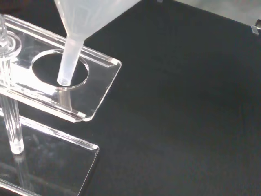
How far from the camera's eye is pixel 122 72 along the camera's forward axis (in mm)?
486

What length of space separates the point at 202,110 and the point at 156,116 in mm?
96

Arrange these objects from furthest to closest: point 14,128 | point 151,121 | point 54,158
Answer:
point 151,121 > point 54,158 > point 14,128

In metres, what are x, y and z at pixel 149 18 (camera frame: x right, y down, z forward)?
(0.046, -0.206, 0.646)

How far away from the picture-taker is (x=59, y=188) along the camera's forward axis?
1.032ft

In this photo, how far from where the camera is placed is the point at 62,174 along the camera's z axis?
12.89 inches

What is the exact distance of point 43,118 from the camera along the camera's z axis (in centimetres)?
37.7

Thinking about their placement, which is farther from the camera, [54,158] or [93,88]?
[54,158]

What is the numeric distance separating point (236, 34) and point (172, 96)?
1.139 feet

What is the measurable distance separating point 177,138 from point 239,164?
0.343ft

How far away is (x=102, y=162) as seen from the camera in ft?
1.152

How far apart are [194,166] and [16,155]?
0.253m

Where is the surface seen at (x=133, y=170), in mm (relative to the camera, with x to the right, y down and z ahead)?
(2, 102, 354)

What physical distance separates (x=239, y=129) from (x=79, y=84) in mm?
355

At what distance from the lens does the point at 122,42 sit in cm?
55.0

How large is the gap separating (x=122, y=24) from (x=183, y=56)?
6.50 inches

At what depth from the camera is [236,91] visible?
0.526m

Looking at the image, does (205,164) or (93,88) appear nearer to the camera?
(93,88)

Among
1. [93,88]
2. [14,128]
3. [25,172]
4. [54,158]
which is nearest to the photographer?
[93,88]

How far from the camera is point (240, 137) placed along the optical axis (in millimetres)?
442

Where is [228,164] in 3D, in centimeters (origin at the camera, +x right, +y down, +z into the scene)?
(15.3, 10.5, 39.8)

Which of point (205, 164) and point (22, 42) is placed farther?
point (205, 164)

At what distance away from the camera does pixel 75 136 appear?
36.9cm
